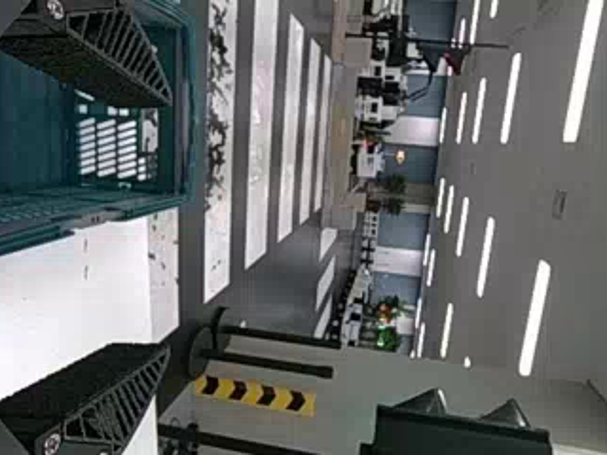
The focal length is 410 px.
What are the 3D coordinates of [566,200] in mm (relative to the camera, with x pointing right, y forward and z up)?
(2392, 3604, 251)

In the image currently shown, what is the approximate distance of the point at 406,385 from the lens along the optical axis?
276.4 centimetres

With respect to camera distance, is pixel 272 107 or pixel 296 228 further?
pixel 296 228

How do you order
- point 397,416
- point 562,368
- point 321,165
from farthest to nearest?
point 321,165 > point 562,368 > point 397,416

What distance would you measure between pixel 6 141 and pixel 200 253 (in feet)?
7.21

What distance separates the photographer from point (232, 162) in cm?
292.3

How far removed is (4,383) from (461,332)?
7.69m

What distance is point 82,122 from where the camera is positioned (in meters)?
0.49

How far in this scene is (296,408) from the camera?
2511mm

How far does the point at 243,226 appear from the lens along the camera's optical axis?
3293 mm

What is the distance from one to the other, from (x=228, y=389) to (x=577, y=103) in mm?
3747

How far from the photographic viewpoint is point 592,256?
301.7 centimetres

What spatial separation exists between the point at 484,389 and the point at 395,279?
11.74 meters

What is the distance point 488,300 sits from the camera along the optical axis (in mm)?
5840

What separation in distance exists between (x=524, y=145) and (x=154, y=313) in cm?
481.1

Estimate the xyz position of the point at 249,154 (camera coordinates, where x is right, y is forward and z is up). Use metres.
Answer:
(-0.417, 3.236, 0.571)

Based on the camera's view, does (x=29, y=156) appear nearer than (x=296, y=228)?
Yes

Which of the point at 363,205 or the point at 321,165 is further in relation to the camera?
the point at 363,205

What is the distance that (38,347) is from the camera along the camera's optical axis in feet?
1.64

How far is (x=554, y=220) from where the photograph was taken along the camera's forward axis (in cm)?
380.6

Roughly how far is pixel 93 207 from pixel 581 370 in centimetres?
365.4

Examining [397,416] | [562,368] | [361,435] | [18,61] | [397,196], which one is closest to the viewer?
[18,61]

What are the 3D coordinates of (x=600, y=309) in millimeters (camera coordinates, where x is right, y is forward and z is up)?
(2136, 2832, -595)
